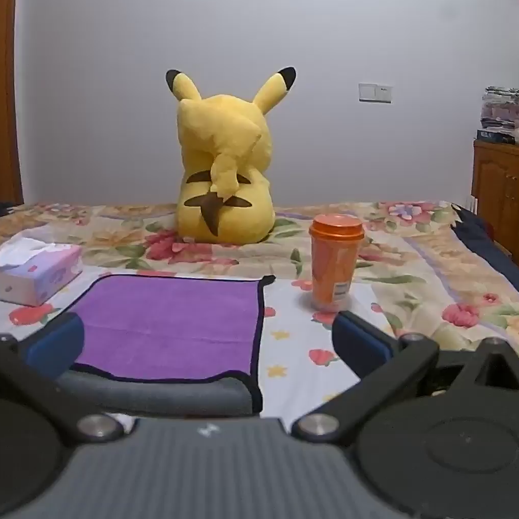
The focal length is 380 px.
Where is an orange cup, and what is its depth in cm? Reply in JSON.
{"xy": [336, 235], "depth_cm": 49.3}
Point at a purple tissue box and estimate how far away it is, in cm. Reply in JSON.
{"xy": [28, 284], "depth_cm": 53.2}
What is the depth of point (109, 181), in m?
1.965
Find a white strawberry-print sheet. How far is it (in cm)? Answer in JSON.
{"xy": [303, 373], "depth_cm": 39.2}
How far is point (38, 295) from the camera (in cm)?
54.2
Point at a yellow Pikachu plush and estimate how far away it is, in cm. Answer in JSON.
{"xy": [223, 206], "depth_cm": 83.7}
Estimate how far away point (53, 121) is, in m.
1.915
